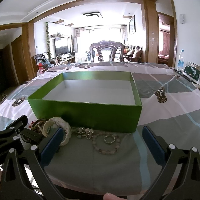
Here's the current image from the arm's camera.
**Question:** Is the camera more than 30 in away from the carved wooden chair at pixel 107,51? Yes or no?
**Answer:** yes

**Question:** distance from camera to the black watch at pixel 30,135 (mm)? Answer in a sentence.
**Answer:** From the viewpoint of this photo, the black watch at pixel 30,135 is 147 mm away.

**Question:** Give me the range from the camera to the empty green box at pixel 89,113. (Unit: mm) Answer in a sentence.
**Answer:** The camera sees the empty green box at pixel 89,113 at a depth of 179 mm.

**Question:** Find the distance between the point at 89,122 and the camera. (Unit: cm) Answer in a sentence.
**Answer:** The distance between the lens and the point at 89,122 is 19.2 cm.

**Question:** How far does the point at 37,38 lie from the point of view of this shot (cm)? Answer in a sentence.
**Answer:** The point at 37,38 lies at roughly 235.0 cm from the camera.

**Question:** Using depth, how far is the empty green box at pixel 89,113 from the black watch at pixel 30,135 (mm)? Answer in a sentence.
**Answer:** The empty green box at pixel 89,113 and the black watch at pixel 30,135 are 136 mm apart.

